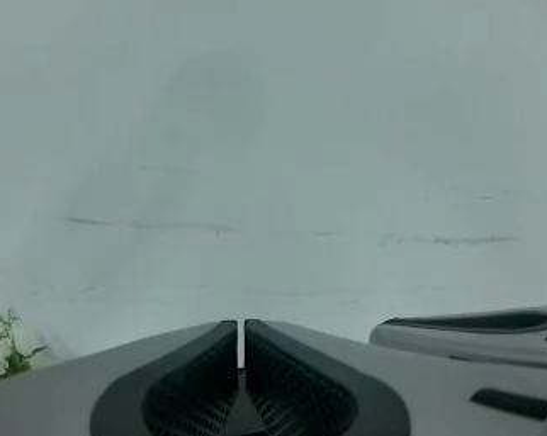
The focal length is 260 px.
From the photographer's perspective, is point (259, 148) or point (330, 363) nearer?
point (330, 363)

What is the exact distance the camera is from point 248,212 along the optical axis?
42.5 cm

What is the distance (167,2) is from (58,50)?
0.265 metres

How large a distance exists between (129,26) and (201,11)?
0.154 metres

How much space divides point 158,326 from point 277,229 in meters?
0.268

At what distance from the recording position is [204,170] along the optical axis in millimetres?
416

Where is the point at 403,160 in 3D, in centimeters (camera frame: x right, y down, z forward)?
(24.8, -10.6, 46.1)

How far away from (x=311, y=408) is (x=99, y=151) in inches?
19.32

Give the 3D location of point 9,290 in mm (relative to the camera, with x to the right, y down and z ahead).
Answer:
(-537, 165, 363)

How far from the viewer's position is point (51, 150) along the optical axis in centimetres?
37.8

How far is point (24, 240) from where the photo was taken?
37.0cm

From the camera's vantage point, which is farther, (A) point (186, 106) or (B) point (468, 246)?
(B) point (468, 246)

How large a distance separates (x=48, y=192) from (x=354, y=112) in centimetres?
60.1

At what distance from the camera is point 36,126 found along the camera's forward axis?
1.220ft

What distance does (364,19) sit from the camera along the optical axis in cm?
45.9

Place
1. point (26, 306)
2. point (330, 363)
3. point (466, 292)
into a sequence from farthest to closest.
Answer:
point (466, 292) > point (26, 306) > point (330, 363)

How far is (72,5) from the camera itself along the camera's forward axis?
0.376 meters

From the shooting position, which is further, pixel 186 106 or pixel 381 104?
pixel 381 104

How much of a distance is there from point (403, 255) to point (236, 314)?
1.044 ft

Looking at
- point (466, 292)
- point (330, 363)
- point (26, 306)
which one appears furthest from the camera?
point (466, 292)

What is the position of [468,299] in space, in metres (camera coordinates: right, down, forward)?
(0.415, 0.176, 0.481)

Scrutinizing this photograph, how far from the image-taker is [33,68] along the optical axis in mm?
367

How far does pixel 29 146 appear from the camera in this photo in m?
0.370
